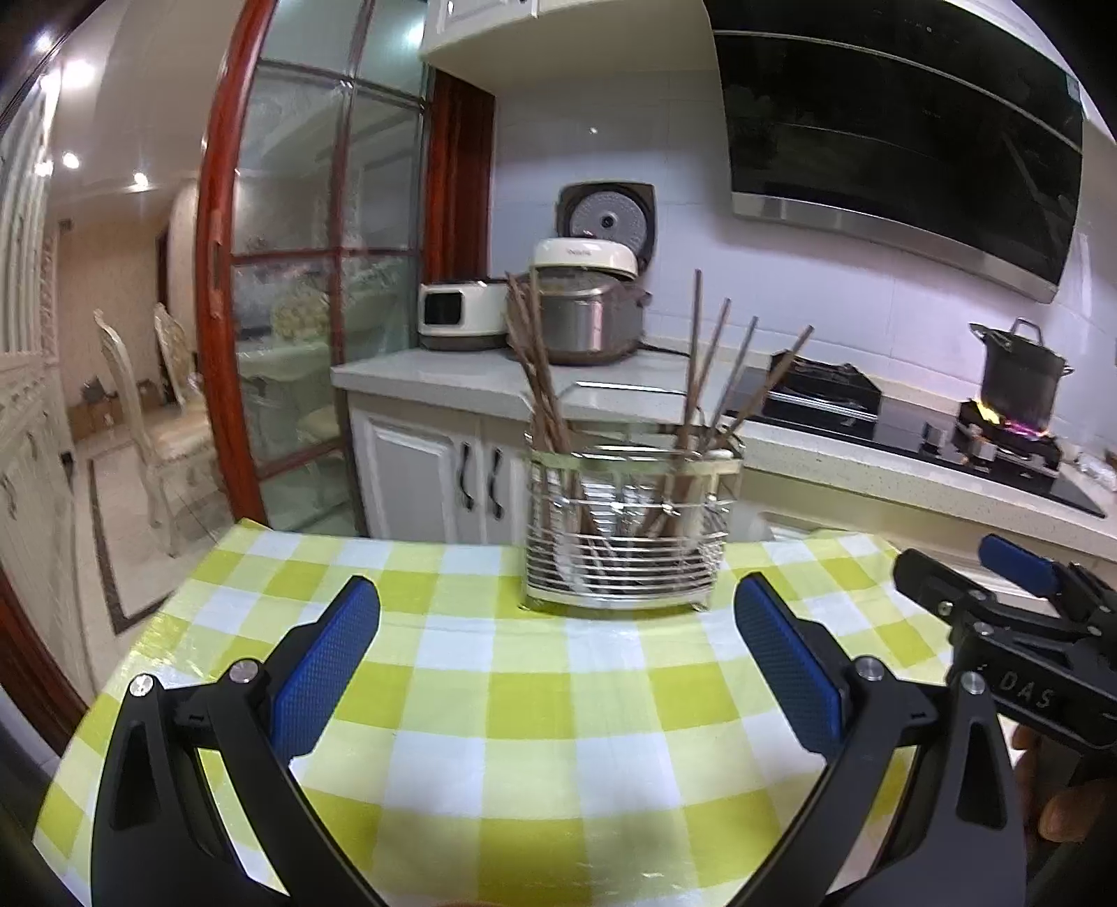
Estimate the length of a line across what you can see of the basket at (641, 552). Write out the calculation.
Actual span ≈ 14.9 cm
Opposite edges: (528, 511), (728, 519)
Span in the image = √((728 − 528)² + (519 − 511)²) = 200 px
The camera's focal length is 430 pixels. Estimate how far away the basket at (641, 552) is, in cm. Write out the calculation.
Distance from the camera = focal length × actual span ÷ span in the image = 430 × 14.9 ÷ 200 = 32.0 cm
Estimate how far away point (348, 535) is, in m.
1.17
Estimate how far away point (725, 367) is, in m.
0.89
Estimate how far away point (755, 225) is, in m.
0.85
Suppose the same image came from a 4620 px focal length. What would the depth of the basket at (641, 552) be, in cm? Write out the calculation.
Distance from the camera = focal length × actual span ÷ span in the image = 4620 × 14.9 ÷ 200 = 344.2 cm
